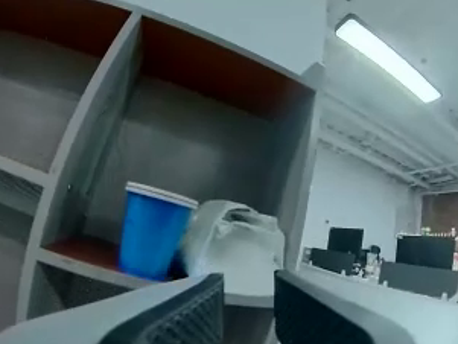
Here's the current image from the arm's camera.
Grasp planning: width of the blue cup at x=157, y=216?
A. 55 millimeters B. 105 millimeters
A
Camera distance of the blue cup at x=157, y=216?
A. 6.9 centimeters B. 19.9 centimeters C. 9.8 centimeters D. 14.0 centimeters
B
